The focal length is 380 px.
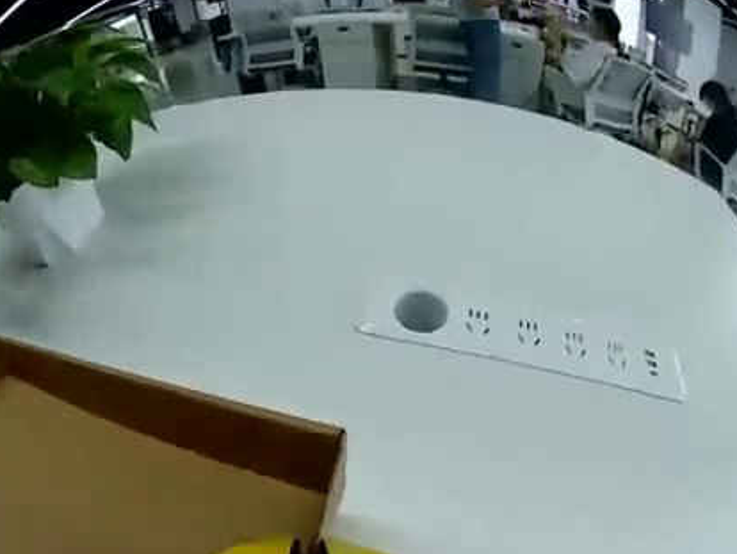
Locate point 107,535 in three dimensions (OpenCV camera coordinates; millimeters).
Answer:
(-119, 114, 111)

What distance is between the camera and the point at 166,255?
35.5 centimetres

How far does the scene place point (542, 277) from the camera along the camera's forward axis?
32.3 centimetres

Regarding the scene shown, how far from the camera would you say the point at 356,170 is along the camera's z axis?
45.7 centimetres

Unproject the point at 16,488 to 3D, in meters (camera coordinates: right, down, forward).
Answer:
(-0.197, 0.108, 0.115)

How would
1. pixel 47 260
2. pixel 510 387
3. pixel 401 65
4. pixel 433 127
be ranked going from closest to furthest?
1. pixel 510 387
2. pixel 47 260
3. pixel 433 127
4. pixel 401 65

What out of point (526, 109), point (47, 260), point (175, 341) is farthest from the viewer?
point (526, 109)

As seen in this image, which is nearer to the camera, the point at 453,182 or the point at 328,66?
the point at 453,182

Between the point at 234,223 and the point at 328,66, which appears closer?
the point at 234,223

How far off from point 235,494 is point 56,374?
0.135 metres

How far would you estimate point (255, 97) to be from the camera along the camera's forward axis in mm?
758

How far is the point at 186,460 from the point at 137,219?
37.4 cm

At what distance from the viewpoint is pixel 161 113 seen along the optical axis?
0.802m

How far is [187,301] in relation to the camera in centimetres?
30.4

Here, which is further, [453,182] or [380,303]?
[453,182]

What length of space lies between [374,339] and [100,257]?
342 millimetres

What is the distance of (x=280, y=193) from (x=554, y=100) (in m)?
2.559

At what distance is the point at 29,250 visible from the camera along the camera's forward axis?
0.353 m

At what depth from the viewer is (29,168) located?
0.243 metres

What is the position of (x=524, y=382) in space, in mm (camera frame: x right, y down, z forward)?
(113, 69, 246)

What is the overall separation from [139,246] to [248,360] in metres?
0.227

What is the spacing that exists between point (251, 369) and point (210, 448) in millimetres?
107

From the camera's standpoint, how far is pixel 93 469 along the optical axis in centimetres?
13.7
